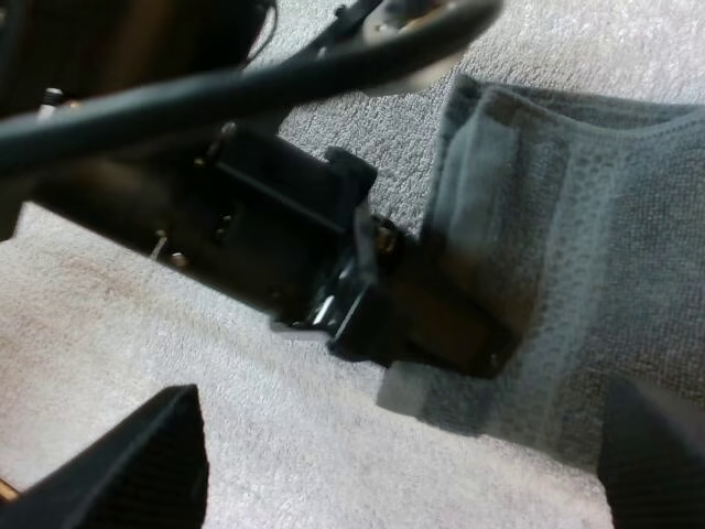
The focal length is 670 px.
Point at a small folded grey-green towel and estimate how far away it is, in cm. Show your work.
Pixel: (573, 254)
Opposite edges: (530, 448), (611, 97)
Span in the image = sqrt((611 - 530)^2 + (448 - 97)^2) = 360 px
Physical span: about 16.2 cm
Distance = focal length * physical span / span in the image = 670 * 16.2 / 360 = 30.1 cm
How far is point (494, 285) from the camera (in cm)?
30.9
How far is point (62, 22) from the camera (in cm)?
15.8
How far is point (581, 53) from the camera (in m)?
0.315
